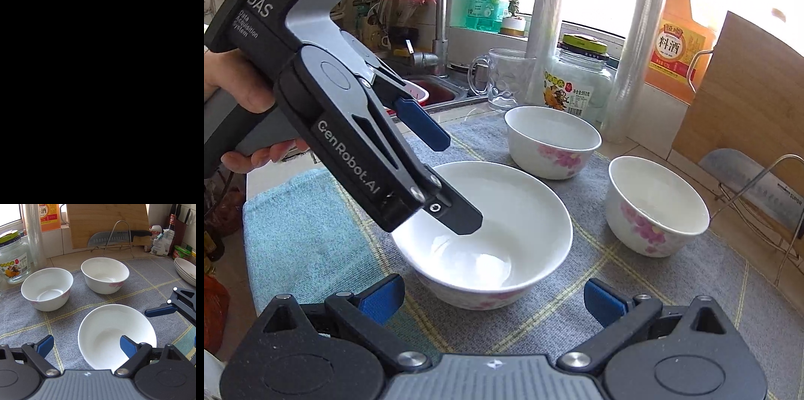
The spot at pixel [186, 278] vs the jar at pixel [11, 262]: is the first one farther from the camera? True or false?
true
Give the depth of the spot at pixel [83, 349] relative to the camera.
5.9 inches
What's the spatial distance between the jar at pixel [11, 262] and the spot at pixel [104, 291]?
10.0 inches
